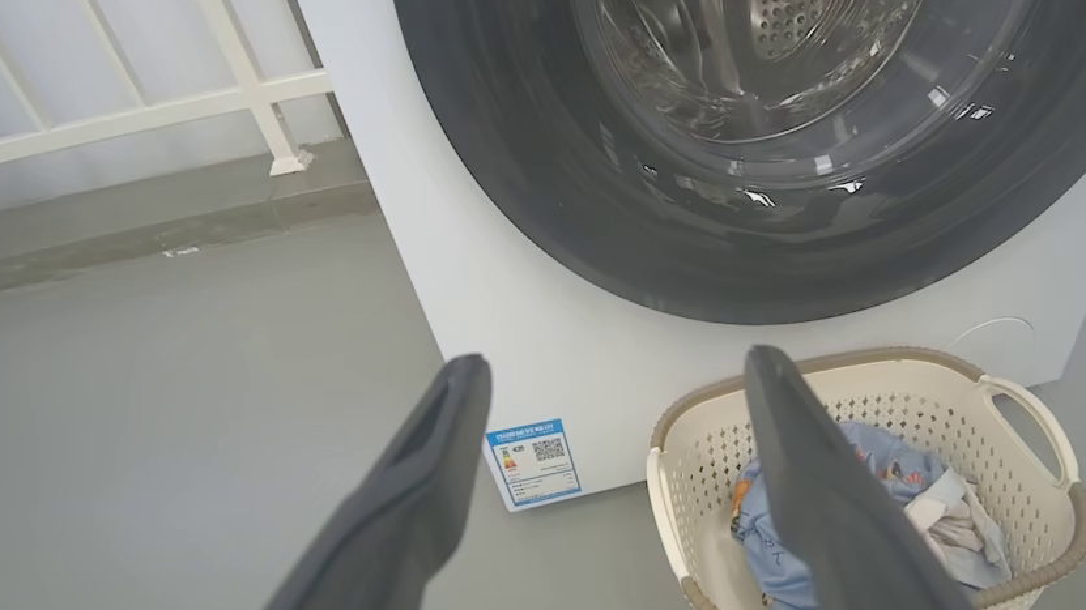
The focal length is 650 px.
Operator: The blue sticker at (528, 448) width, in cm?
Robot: Roughly 6.1 centimetres.
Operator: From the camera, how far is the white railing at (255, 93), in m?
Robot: Roughly 1.033 metres.
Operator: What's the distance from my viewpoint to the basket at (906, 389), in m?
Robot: Roughly 0.555 metres.
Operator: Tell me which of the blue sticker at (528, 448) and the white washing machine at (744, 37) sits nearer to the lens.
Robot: The white washing machine.
